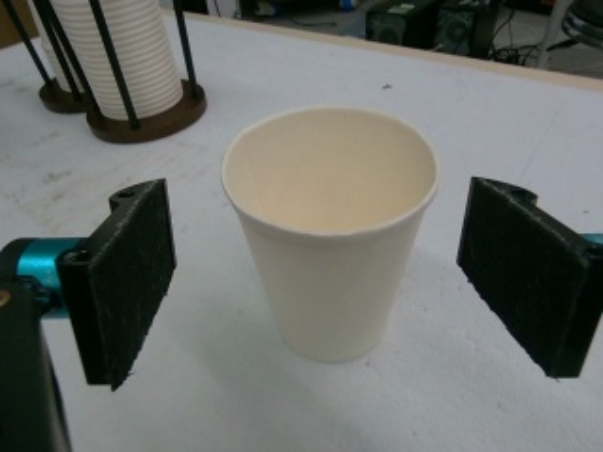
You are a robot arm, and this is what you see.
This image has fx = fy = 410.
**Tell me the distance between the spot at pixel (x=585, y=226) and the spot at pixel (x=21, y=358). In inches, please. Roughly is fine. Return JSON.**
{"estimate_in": 11}

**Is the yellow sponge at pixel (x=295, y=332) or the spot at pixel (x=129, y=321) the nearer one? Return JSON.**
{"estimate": null}

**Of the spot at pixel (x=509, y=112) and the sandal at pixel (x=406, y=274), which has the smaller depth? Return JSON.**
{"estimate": null}

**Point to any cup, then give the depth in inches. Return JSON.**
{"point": [334, 255], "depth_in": 5}

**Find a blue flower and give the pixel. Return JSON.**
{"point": null}

